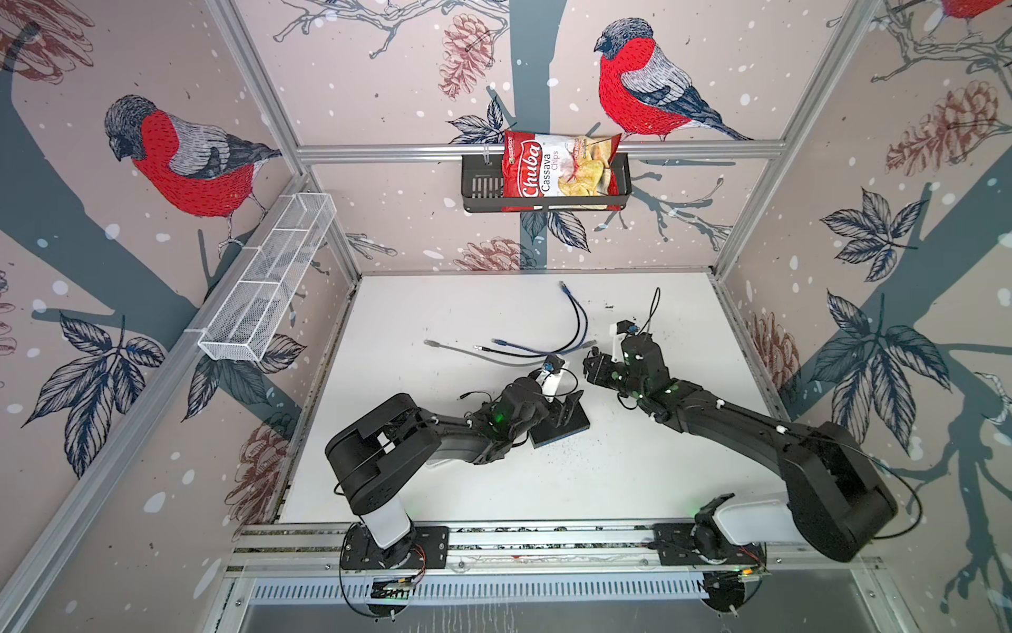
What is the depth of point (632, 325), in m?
0.817
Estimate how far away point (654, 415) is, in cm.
65.2
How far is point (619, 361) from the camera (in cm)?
80.4
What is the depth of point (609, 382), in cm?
78.0
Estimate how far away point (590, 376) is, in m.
0.795
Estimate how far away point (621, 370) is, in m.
0.764
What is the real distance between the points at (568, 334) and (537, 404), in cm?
43.5
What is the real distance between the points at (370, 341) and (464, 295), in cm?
30.5
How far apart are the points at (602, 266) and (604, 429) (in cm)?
58.0
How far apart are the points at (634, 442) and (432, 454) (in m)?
0.534
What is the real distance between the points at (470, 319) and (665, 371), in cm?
59.9
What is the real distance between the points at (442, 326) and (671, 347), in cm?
65.4
